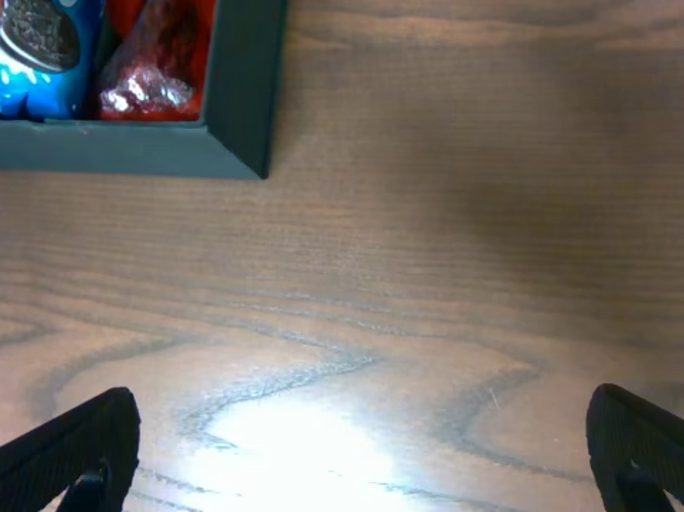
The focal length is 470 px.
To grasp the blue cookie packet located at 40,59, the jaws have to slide left.
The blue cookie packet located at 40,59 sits nine inches from the camera.
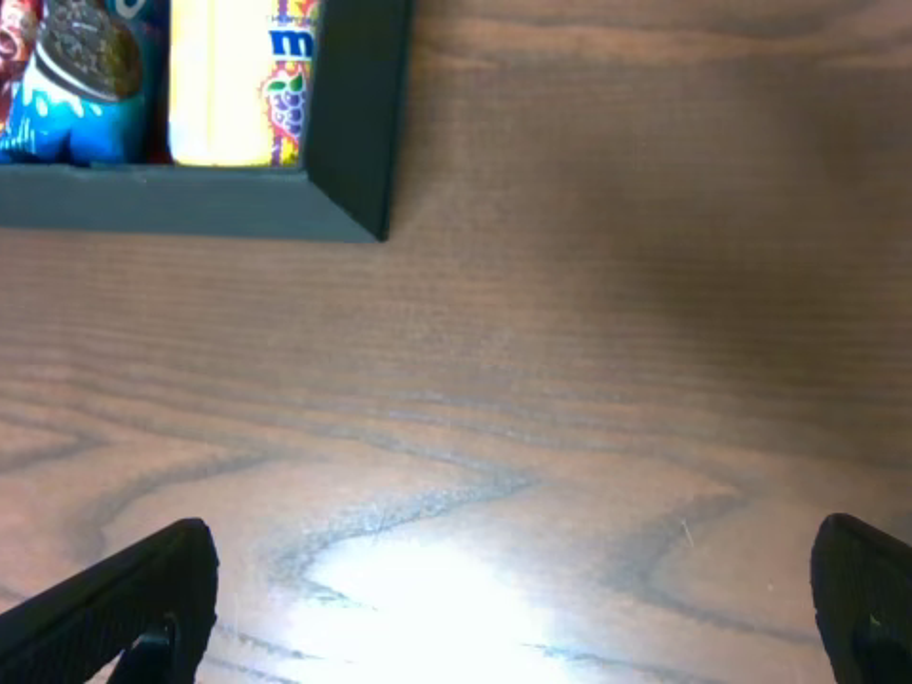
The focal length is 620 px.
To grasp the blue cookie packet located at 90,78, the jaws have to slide left.
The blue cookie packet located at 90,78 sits nine inches from the camera.
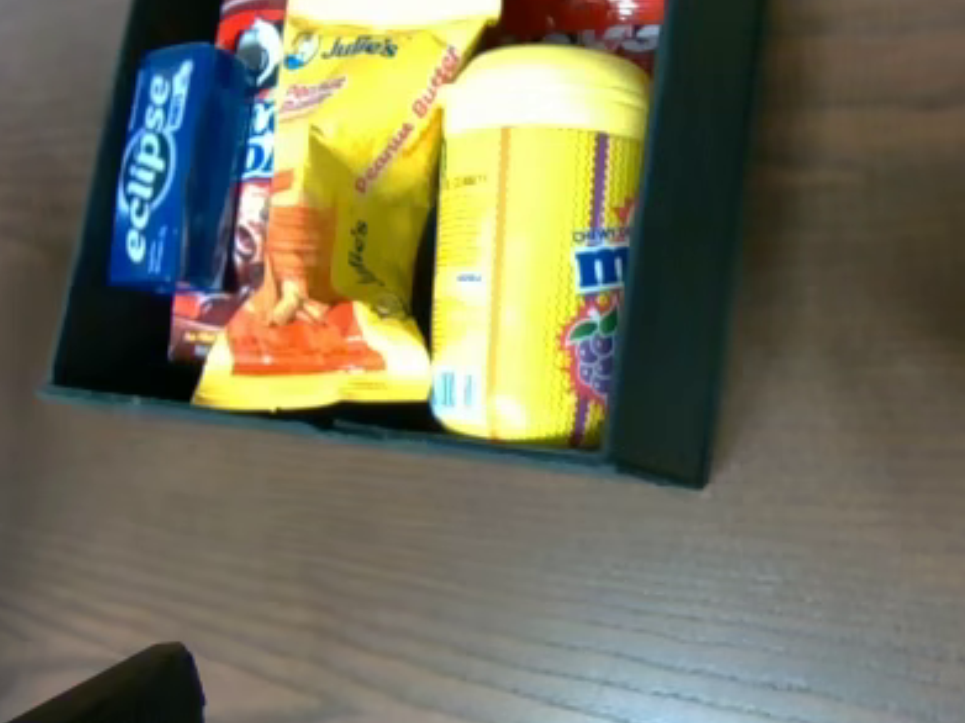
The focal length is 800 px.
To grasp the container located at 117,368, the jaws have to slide left.
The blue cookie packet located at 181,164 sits ten inches from the camera.
